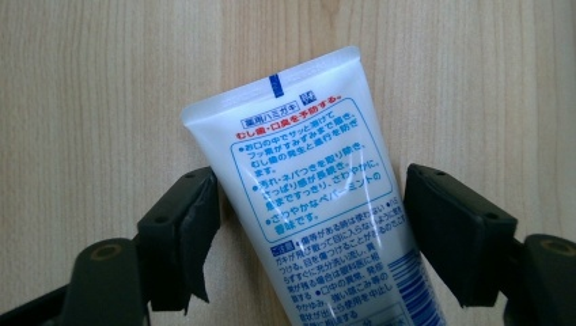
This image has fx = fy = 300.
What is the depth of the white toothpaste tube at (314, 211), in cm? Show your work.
Real span ≈ 4.2 cm
Endpoints: (247, 233), (397, 185)
Apparent span = √((397 − 247)² + (233 − 185)²) = 157 px
Distance = focal length × real span / apparent span = 300 × 4.2 / 157 = 8.0 cm
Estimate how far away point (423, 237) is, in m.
0.08
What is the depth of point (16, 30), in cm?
10.2
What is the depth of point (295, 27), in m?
0.10
